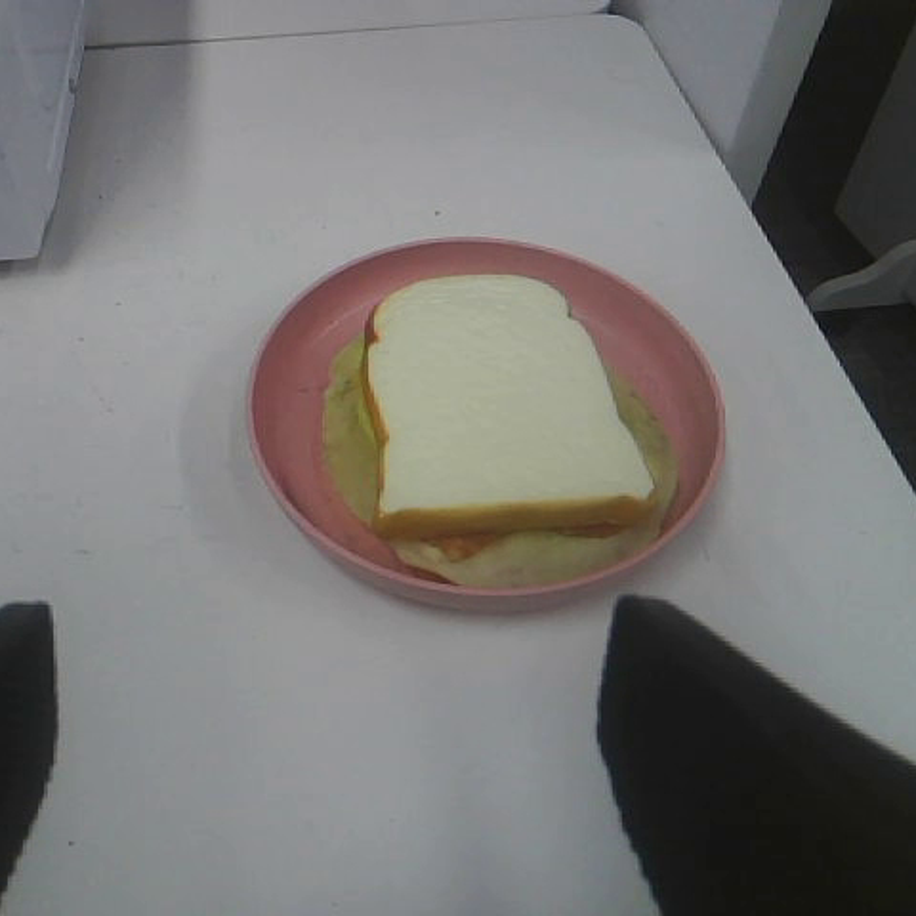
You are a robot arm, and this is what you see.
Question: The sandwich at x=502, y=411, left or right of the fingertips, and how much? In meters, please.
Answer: 0.077 meters right

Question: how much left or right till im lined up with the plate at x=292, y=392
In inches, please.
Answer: 0.4 inches left

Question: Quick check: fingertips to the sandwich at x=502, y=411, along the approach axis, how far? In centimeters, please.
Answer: 26.4 centimeters

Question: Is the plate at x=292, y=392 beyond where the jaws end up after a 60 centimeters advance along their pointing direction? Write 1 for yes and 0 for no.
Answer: 0

